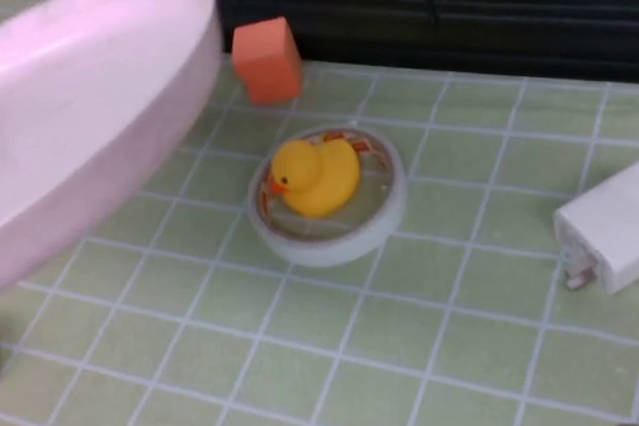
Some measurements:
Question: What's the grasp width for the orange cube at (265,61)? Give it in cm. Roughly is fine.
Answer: 4 centimetres

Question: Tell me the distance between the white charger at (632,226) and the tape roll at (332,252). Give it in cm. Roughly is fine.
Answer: 15 centimetres

